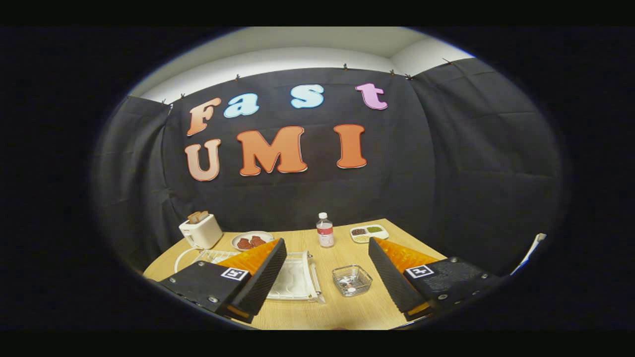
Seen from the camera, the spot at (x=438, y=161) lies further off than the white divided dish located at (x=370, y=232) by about 131 mm.
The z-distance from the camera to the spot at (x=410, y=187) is 817 mm.
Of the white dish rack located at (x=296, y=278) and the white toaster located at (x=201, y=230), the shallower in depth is the white dish rack.
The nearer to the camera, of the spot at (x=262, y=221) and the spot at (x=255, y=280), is the spot at (x=255, y=280).
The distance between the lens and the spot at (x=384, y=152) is 797 mm.
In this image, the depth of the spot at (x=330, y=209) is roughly 810 mm.
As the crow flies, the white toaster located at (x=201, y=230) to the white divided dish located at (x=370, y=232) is 731 mm.
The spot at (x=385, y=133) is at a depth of 787 mm.
